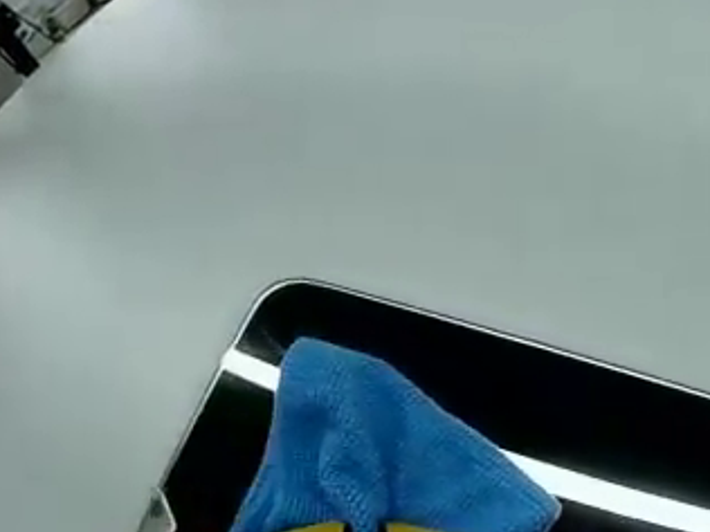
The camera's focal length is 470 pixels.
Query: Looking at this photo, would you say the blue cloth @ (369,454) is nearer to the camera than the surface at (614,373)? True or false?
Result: True
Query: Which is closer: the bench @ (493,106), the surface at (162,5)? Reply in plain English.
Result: Comparing how far the bench @ (493,106) and the surface at (162,5) are from the camera, the nearer is the bench @ (493,106).
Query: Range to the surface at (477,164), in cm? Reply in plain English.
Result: The surface at (477,164) sits 19.6 cm from the camera.
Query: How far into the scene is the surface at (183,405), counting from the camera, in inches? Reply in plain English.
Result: In camera coordinates, the surface at (183,405) has a depth of 6.6 in.
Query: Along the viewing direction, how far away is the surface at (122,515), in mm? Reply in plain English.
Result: From where the picture was taken, the surface at (122,515) is about 147 mm away.
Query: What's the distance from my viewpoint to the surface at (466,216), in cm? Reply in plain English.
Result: Measured from the camera, the surface at (466,216) is 18.2 cm away.
